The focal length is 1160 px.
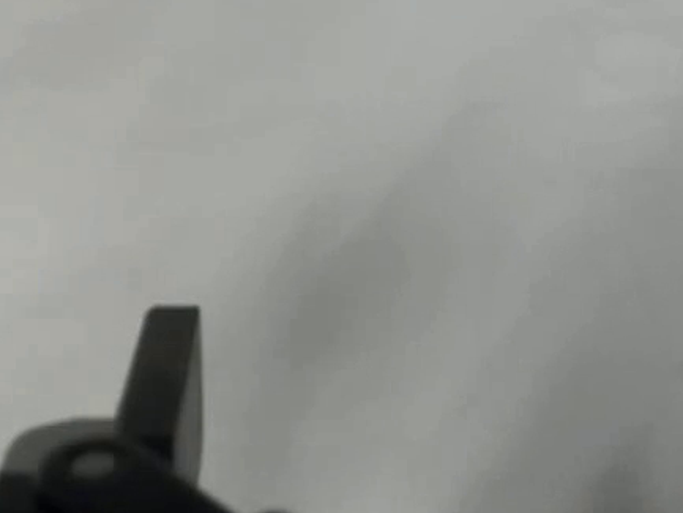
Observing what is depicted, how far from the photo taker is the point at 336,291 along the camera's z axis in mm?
238

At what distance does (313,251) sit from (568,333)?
56mm

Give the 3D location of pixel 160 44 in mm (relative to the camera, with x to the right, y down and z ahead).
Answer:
(-37, -43, 231)

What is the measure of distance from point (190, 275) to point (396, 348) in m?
0.045

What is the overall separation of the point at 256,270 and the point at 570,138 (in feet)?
0.230

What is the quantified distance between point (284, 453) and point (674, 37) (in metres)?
0.118

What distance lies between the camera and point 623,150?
9.49 inches

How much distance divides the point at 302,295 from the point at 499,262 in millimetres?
41

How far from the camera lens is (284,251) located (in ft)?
0.777

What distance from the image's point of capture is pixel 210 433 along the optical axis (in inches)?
9.41

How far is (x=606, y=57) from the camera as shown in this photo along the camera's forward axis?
23.9 centimetres

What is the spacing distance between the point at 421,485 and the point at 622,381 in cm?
4.7

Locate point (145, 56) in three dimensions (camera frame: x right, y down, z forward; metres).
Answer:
(-0.040, -0.041, 0.230)

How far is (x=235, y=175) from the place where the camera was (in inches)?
9.23

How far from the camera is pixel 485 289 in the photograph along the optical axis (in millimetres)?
241

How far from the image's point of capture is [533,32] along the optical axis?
237 millimetres

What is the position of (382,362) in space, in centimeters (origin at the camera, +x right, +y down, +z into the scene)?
(0.8, 2.2, 24.1)

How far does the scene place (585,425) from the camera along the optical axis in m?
0.246
